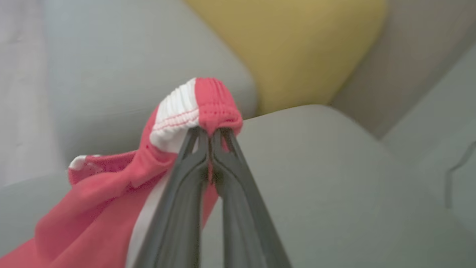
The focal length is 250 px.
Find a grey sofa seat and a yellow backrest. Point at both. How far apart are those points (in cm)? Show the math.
Grey sofa seat: at (132, 44), depth ≈ 73.3 cm
Yellow backrest: at (292, 9), depth ≈ 69.1 cm
Offset in the image plane ≈ 47.6 cm
Depth offset = 73.3 − 69.1 = 4.2 cm
Total distance = √(offset in the image plane² + depth offset²) = √(47.6² + 4.2²) = 47.8 cm
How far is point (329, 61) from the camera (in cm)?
72.0
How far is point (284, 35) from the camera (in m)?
0.724
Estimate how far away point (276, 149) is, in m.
0.531
